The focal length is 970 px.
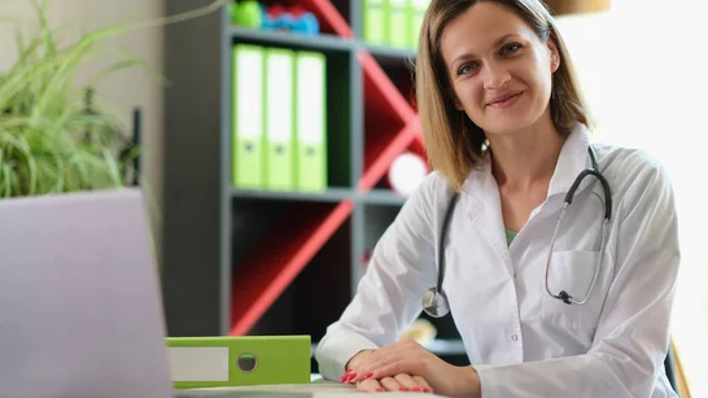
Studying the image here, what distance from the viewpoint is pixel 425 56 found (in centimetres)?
179

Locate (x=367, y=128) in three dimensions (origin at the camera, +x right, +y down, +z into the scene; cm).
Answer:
(5, -24, 325)

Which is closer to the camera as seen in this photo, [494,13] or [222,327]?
[494,13]

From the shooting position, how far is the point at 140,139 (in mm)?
2630

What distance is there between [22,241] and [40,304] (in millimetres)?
62

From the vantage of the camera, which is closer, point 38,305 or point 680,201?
point 38,305

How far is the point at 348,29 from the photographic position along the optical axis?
2876 mm

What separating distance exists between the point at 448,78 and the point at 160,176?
1.36 meters

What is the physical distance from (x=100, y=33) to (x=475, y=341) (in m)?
1.13

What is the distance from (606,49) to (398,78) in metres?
0.74

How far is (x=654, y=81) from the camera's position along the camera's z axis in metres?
2.88

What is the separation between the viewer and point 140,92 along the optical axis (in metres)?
2.88

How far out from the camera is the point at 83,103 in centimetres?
261

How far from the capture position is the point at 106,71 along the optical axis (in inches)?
93.5

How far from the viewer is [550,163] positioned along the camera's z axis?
5.71ft

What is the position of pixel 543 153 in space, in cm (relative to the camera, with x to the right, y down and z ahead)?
(34, -8, 174)

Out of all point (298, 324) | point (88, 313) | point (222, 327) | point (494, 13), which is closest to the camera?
point (88, 313)

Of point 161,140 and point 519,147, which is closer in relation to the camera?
point 519,147

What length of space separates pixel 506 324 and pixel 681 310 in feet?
5.04

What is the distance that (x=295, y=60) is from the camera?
9.03ft

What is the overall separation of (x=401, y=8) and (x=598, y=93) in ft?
2.15

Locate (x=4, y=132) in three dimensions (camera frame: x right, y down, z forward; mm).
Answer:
(-753, -143, 2094)

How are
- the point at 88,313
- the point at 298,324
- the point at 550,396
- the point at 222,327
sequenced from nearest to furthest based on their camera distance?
the point at 88,313
the point at 550,396
the point at 222,327
the point at 298,324
